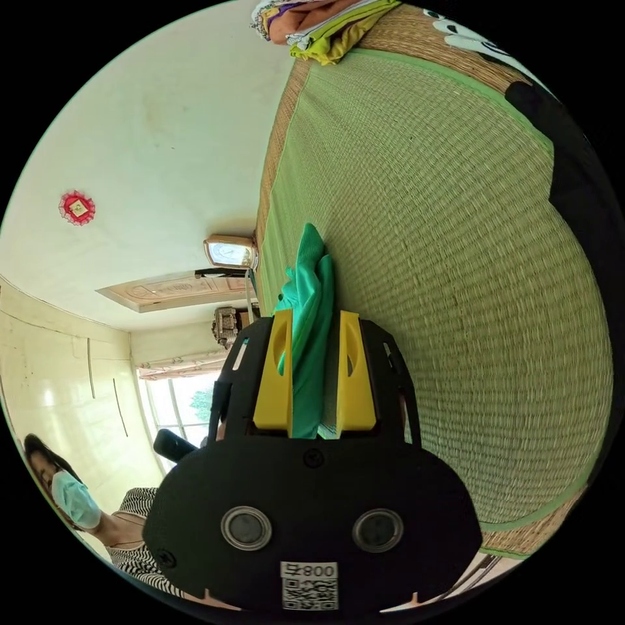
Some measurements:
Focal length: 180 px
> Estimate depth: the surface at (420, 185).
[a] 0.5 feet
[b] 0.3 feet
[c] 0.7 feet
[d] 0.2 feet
b
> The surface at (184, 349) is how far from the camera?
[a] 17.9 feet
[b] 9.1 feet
b
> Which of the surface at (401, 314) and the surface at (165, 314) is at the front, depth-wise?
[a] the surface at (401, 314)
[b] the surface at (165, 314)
a
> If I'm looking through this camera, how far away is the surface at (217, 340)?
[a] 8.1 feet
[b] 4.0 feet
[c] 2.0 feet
a
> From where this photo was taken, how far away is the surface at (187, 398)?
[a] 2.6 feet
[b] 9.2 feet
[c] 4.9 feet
b
